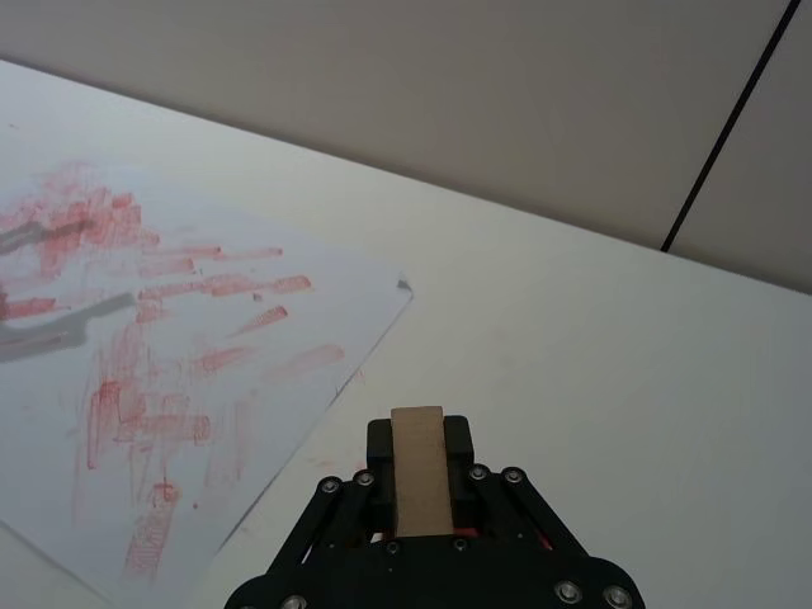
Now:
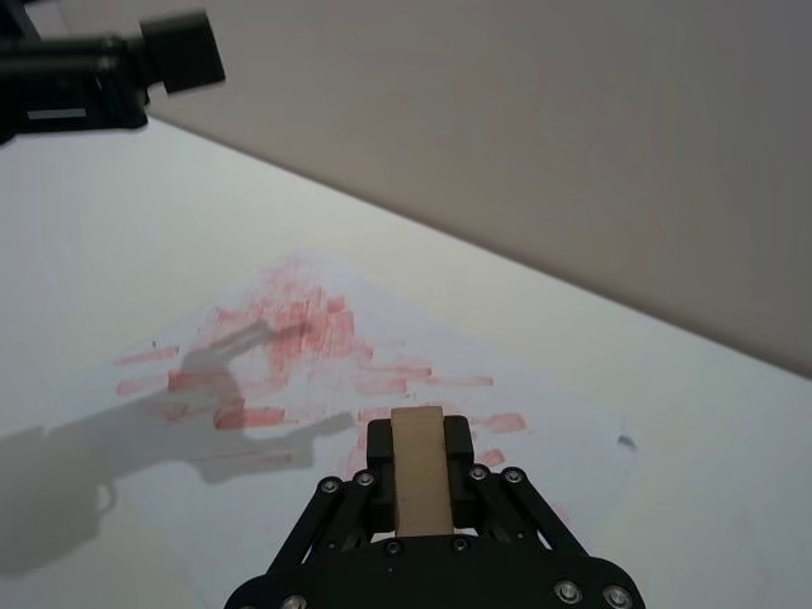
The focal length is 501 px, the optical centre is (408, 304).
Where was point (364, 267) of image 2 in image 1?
[157, 165]
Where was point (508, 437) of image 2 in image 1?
[292, 296]
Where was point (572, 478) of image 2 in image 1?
[352, 322]
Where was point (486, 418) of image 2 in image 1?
[272, 282]
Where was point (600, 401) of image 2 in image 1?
[385, 258]
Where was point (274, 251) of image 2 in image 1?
[53, 157]
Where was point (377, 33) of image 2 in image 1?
out of view
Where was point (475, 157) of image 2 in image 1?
[260, 45]
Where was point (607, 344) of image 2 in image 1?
[397, 212]
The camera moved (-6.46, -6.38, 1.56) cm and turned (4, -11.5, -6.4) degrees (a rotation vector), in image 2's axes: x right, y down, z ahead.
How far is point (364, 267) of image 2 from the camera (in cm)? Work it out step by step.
In image 1: (157, 165)
Lens distortion: small
Without the rotation = (157, 165) rotated by (-4, 11.5, 6.4) degrees = (289, 191)
Disparity in y = 191 - 267 = -76 px
Pixels from centre = 191 - 304 = -113 px
Depth = (focal length × move down - pixels from centre × move ahead) / disparity = (501 × (-6.38) - (-113) × 1.56) / (-76) = (-3196.38 - (-176.28)) / (-76) = -3020.1 / (-76) = 39.7 cm
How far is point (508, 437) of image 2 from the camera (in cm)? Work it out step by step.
In image 1: (292, 296)
Lens distortion: small
Without the rotation = (292, 296) rotated by (-4, 11.5, 6.4) degrees = (394, 324)
Disparity in x = 394 - 508 = -114 px
Pixels from centre = 394 - 408 = -14 px
Depth = (focal length × move right - pixels from centre × move ahead) / disparity = (501 × (-6.46) - (-14) × 1.56) / (-114) = (-3236.46 - (-21.84)) / (-114) = -3214.62 / (-114) = 28.2 cm
